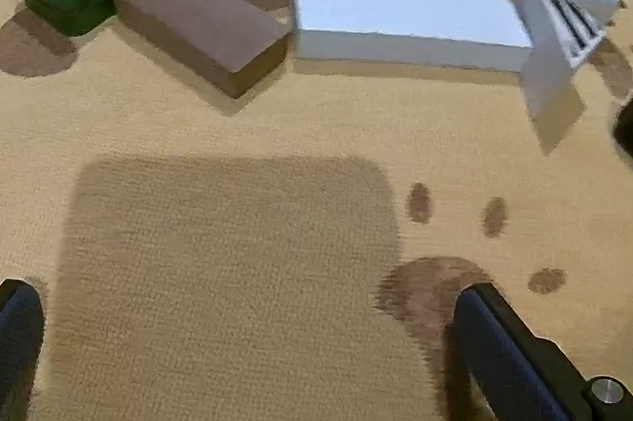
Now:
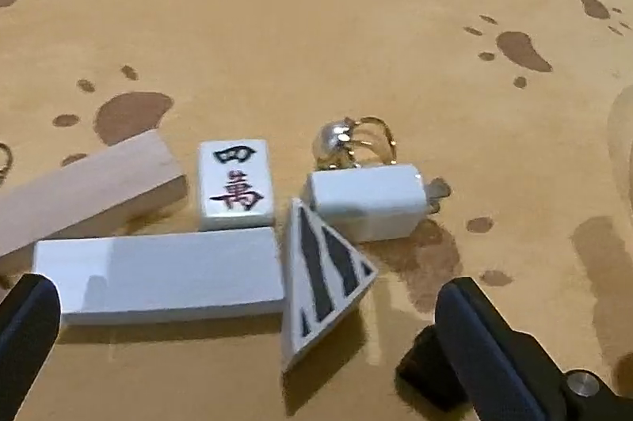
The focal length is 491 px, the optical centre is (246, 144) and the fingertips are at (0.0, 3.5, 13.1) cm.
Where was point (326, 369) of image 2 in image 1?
[562, 123]
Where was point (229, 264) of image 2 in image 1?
[482, 14]
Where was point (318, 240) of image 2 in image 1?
[559, 0]
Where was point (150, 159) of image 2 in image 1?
out of view
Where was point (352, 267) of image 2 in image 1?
[589, 23]
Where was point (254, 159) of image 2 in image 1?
out of view
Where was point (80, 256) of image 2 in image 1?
out of view
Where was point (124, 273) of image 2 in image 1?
[392, 6]
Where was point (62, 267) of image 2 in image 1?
out of view
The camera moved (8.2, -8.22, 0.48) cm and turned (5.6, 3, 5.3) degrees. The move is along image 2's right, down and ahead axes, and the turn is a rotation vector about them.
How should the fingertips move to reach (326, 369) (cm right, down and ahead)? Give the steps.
Match in image 1: (562, 123)
Lens distortion: too large to triangulate
Depth by eye ~ 15.8 cm
Right of the camera ~ 2.8 cm
Down from the camera ~ 7.9 cm
Offset = (right, down, depth) - fingertips = (2.8, 7.9, 15.8) - (0.0, 3.5, 13.1) = (2.8, 4.4, 2.7) cm
If I closed now, would that point be between the fingertips? no
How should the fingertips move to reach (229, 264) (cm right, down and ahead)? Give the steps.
Match in image 1: (482, 14)
Lens distortion: too large to triangulate
Depth by eye ~ 16.8 cm
Right of the camera = (x - centre x) * depth / focal length = (229 - 246) * 16.8 / 491 = -0.6 cm
Down from the camera = (y - centre y) * depth / focal length = (264 - 144) * 16.8 / 491 = 4.1 cm
Offset = (right, down, depth) - fingertips = (-0.6, 4.1, 16.8) - (0.0, 3.5, 13.1) = (-0.6, 0.6, 3.7) cm
If I closed now, would that point be between the fingertips? no
